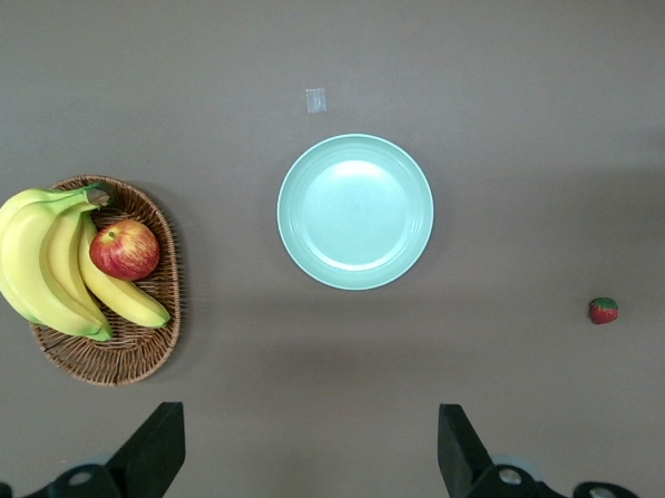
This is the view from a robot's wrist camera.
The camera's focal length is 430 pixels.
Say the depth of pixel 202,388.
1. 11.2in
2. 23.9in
2
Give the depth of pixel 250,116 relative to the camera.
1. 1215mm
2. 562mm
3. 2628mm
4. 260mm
2
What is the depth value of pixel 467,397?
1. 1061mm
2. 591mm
2
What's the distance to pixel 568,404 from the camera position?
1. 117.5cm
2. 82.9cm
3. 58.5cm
3
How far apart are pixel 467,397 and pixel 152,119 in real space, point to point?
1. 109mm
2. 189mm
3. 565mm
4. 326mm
3
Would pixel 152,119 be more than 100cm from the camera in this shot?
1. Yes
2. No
2
